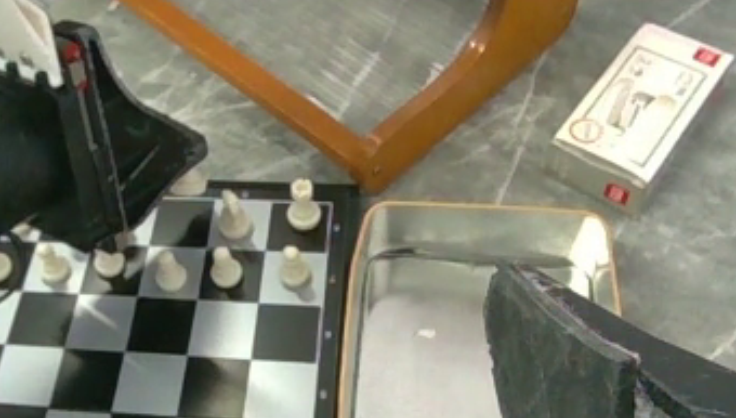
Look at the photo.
Which lies at the greater depth: pixel (167, 139) or pixel (656, 241)? Use a full sentence.
Between pixel (167, 139) and pixel (656, 241), the object deeper in the scene is pixel (656, 241).
Kindly provide the distance between the tin at (449, 414) and pixel (418, 247). Give it in mm. Roughly is fine. Tell me briefly.
Straight-line distance, the tin at (449, 414) to pixel (418, 247): 95 mm.
Please give distance of pixel (656, 241) from pixel (167, 139). Give it in mm. Roughly is fine. Use a full sentence.
The direct distance between pixel (656, 241) and pixel (167, 139) works out to 261 mm.
Depth to pixel (418, 247), please. Give it in mm. Roughly is fine. Use a full sentence.
The camera depth at pixel (418, 247) is 510 mm.
what depth is the tin at (449, 414) at
Give it in mm. Roughly is fine. Use a full sentence.
From the viewpoint of this photo, the tin at (449, 414) is 454 mm away.
How far does the camera sit from pixel (284, 384) (mm)? Roughly is fine. Use a full sentence.
The camera sees pixel (284, 384) at a depth of 449 mm.
